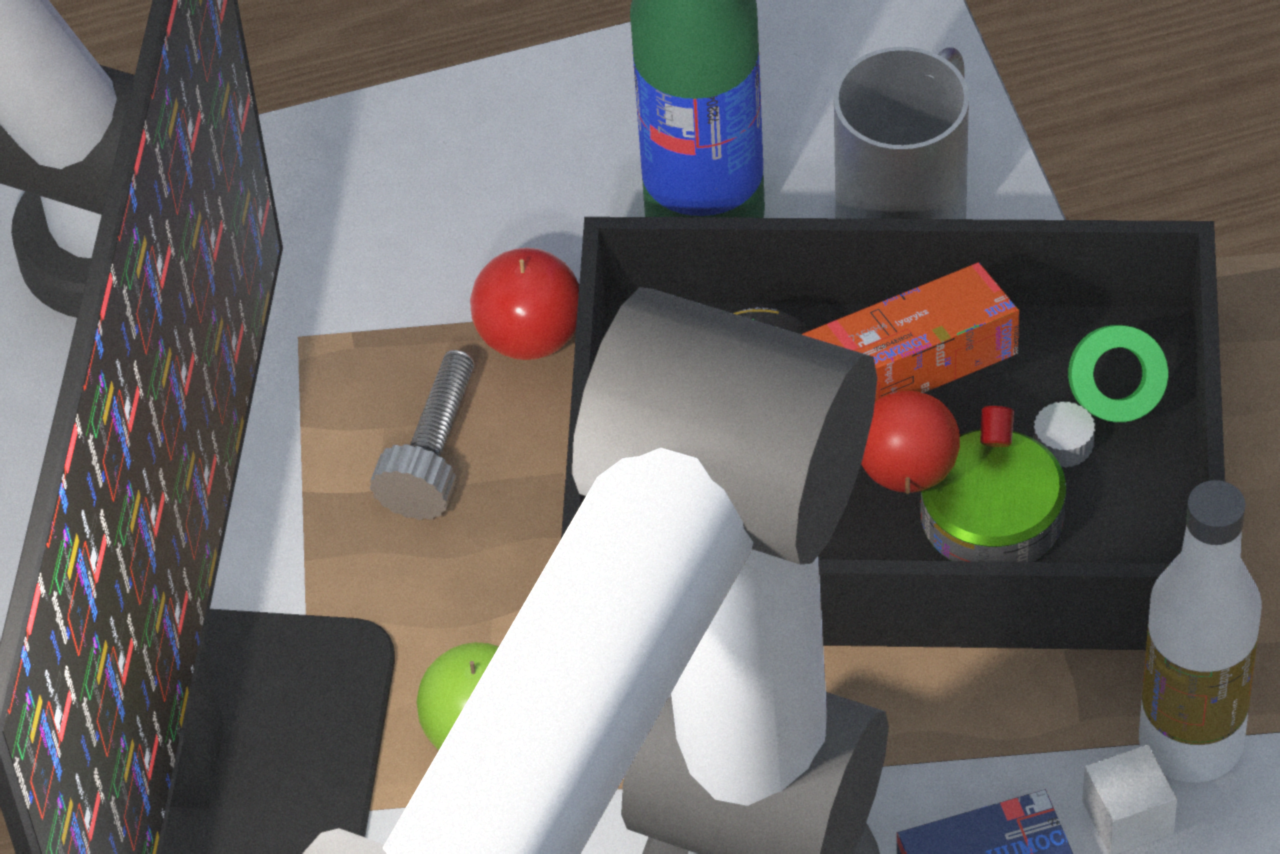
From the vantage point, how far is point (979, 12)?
3.984 m

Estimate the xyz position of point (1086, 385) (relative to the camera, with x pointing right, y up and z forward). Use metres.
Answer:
(0.266, 0.025, 2.503)

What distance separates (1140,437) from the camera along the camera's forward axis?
252.5cm

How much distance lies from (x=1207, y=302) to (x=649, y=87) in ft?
1.168

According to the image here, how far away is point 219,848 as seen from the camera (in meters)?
2.377

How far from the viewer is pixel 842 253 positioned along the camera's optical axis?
2.556 m

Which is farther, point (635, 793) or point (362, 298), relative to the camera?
point (362, 298)

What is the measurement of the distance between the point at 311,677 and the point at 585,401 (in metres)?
0.558

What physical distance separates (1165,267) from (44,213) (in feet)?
2.285

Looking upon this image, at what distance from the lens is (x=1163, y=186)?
3.847 metres

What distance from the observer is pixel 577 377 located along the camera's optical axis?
2.482 metres

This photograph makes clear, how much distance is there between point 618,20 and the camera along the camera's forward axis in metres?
4.000

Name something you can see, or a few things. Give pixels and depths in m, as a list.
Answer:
- cap [1065, 432]: 2.509 m

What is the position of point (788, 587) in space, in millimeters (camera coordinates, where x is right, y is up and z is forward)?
(72, -77, 2029)

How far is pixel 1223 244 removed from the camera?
12.479 feet

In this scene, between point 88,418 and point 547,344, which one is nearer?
point 88,418

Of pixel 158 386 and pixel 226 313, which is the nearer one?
pixel 158 386

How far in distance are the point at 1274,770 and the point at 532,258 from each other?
0.545 meters
